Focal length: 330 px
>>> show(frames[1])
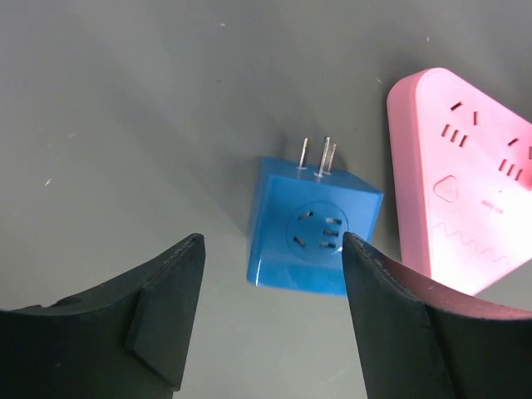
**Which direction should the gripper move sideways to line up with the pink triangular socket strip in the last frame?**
Right

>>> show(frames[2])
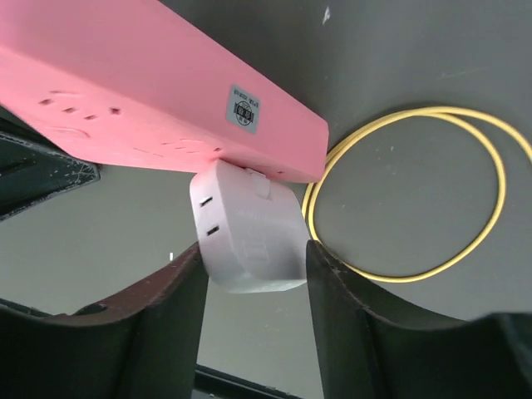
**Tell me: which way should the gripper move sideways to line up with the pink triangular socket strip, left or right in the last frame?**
Left

